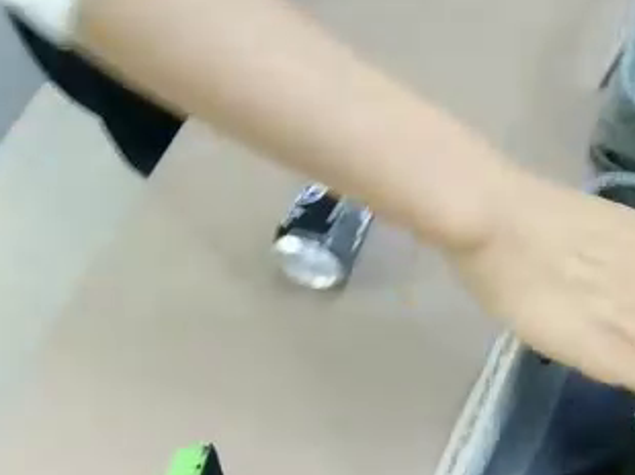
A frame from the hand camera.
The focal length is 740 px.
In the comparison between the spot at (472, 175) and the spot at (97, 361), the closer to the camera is the spot at (472, 175).
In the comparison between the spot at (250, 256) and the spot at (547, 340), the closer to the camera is the spot at (547, 340).
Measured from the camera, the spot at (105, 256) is 55 centimetres away.
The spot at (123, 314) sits 52 centimetres from the camera.
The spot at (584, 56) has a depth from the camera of 58 centimetres.
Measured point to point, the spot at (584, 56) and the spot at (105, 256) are 42 centimetres apart.
